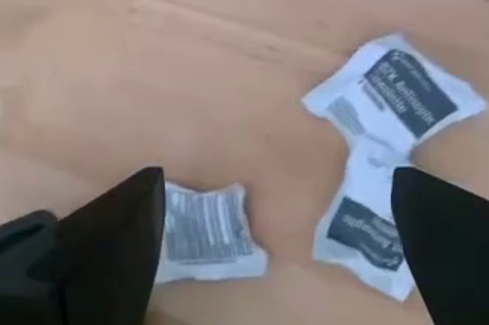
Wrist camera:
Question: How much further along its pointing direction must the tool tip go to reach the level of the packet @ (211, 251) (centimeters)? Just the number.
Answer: 8.3

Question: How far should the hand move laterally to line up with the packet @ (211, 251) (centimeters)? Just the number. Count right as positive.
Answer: -2.3

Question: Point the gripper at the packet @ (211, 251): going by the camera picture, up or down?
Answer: down

